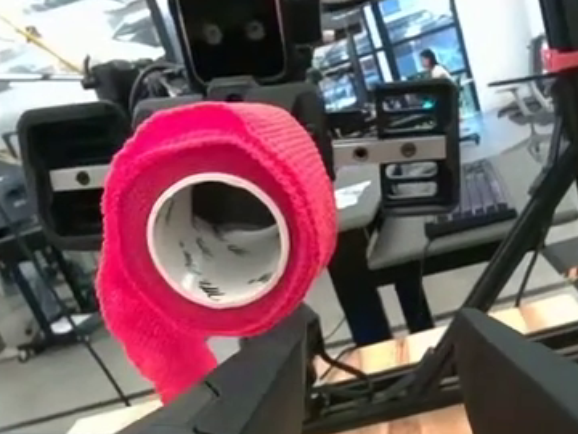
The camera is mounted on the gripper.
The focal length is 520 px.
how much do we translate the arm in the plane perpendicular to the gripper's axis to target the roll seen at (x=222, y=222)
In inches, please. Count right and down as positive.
(-1.5, -0.7)
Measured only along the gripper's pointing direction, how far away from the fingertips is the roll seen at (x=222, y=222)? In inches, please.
1.0
